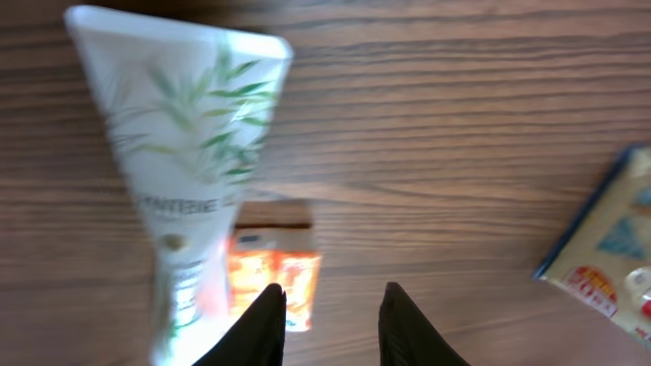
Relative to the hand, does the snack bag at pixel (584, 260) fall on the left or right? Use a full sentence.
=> The side of the gripper that the snack bag at pixel (584, 260) is on is the right.
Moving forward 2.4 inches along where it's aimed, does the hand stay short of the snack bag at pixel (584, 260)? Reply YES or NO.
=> YES
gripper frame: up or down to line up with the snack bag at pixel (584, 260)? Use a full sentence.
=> In the gripper frame, the vertical direction toward the snack bag at pixel (584, 260) is down.
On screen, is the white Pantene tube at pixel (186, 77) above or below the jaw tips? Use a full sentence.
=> The white Pantene tube at pixel (186, 77) appears above the jaw tips in the picture.
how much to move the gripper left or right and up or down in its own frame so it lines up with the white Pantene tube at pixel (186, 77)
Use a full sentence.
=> In the gripper's frame, pointing the fingers straight at the white Pantene tube at pixel (186, 77) calls for a shift of 5.1 centimeters left and 5.4 centimeters up.
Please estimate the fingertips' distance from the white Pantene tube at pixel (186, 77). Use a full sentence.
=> The white Pantene tube at pixel (186, 77) is located 9.3 centimeters from the end effector's fingertips.
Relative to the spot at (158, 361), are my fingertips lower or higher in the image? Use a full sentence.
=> In the image, the fingertips appear higher than the spot at (158, 361).
